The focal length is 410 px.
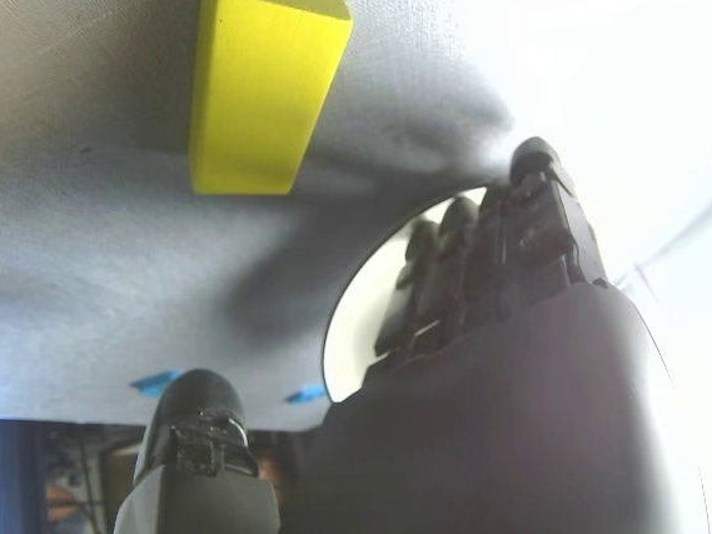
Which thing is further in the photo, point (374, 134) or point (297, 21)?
point (374, 134)

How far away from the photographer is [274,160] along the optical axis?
131 millimetres

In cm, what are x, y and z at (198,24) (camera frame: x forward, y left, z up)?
(10.0, 3.6, 5.6)

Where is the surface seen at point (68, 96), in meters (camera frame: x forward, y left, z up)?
(0.109, 0.071, 0.042)

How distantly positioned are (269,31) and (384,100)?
5.8cm

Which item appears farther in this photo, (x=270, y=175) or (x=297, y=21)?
(x=270, y=175)

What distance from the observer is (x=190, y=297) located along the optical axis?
8.51 inches

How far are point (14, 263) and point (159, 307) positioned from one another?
0.066 m

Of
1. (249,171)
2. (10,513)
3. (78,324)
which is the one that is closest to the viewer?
(249,171)

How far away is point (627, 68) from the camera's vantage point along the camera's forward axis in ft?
0.528

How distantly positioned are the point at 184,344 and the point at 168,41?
0.200 m

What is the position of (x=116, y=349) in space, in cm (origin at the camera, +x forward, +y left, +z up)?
(24.4, 13.4, -4.7)

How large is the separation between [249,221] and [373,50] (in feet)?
0.275

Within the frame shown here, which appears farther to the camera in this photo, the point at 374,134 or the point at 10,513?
the point at 10,513

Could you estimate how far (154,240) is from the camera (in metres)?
0.170

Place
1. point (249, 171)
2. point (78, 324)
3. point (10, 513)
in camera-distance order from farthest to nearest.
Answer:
point (10, 513)
point (78, 324)
point (249, 171)

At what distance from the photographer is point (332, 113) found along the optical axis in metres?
0.142

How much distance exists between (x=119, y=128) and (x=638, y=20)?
17.6 centimetres

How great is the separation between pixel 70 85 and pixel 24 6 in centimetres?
1.9

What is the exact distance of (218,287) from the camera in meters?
0.214

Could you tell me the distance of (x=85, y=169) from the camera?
131 millimetres

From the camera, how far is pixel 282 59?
0.329ft

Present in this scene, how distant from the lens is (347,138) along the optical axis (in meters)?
0.153
